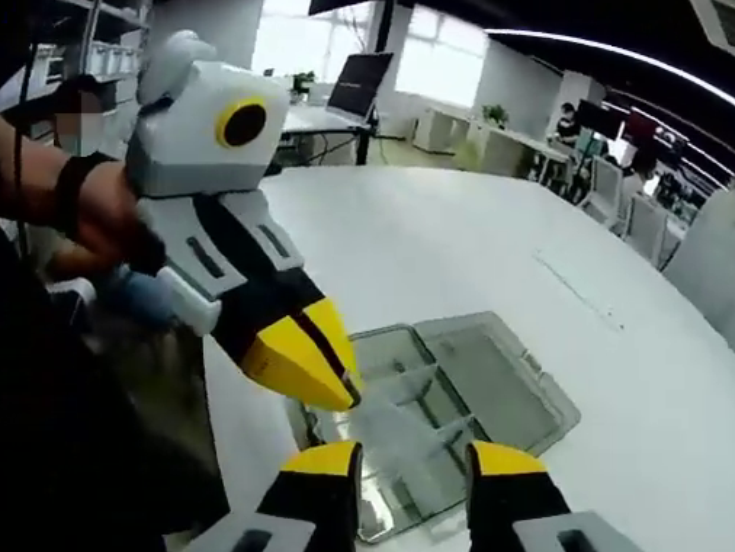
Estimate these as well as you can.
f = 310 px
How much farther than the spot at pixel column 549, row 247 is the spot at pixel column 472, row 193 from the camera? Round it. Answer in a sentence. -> Relative to the spot at pixel column 549, row 247, the spot at pixel column 472, row 193 is further back by 8 inches.
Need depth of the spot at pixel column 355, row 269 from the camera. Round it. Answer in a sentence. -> The depth of the spot at pixel column 355, row 269 is 17 inches.
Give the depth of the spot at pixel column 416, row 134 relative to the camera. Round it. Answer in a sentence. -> Relative to the camera, the spot at pixel column 416, row 134 sits at a depth of 190 inches.
